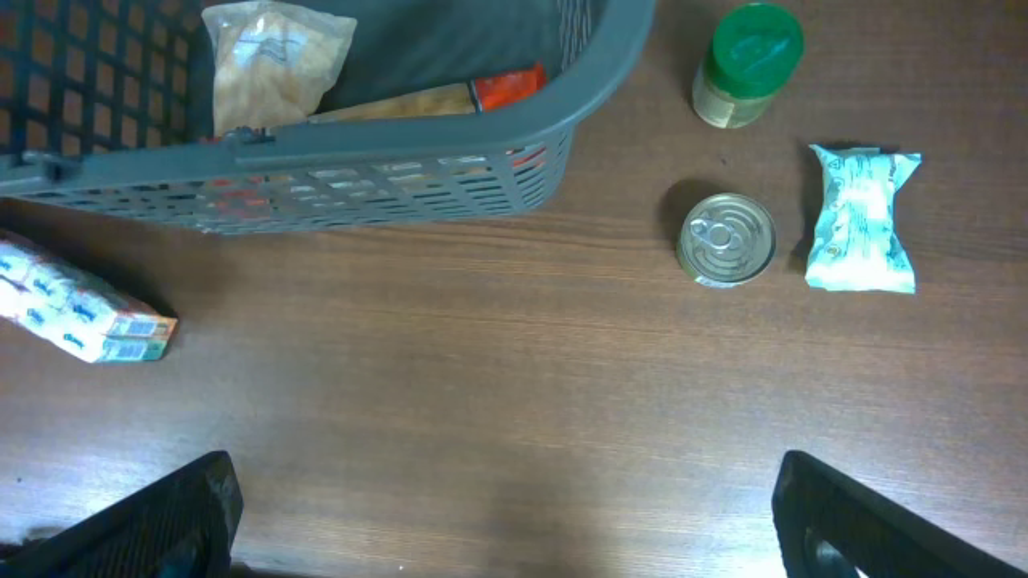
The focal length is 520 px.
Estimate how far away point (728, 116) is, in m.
0.44
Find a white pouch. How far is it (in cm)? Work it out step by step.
Position in the image: (280, 42)
Edges: (216, 70), (346, 56)
Span in pixels = √((346 - 216)² + (70 - 56)²) = 131 px
Actual span ≈ 12.4 cm
Depth = focal length · actual span / span in pixels = 520 · 12.4 / 131 = 49.2 cm
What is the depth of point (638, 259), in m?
0.47
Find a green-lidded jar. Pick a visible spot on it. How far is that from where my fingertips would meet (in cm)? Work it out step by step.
Where the fingertips would meet: at (508, 478), depth ≈ 9.5 cm
Green-lidded jar: at (755, 53), depth ≈ 38.9 cm
Forward = object depth - fingertip depth = 38.9 - 9.5 = 29.4 cm
Right of the fingertips ≈ 18.6 cm
Down from the fingertips ≈ -21.1 cm
Distance = √(forward² + right² + down²) = √(29.4² + 18.6² + (-21.1)²) = 40.7 cm
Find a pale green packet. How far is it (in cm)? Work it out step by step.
Position in the image: (858, 262)
Edges: (860, 289), (866, 148)
Span in pixels = √((866 - 860)² + (289 - 148)²) = 141 px
Actual span ≈ 11.6 cm
Depth = focal length · actual span / span in pixels = 520 · 11.6 / 141 = 42.8 cm
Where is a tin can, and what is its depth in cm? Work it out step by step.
Position in the image: (726, 241)
Edges: (713, 286), (743, 196)
Span in pixels = √((743 - 713)² + (286 - 196)²) = 95 px
Actual span ≈ 7.7 cm
Depth = focal length · actual span / span in pixels = 520 · 7.7 / 95 = 42.1 cm
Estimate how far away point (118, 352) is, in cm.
46.5
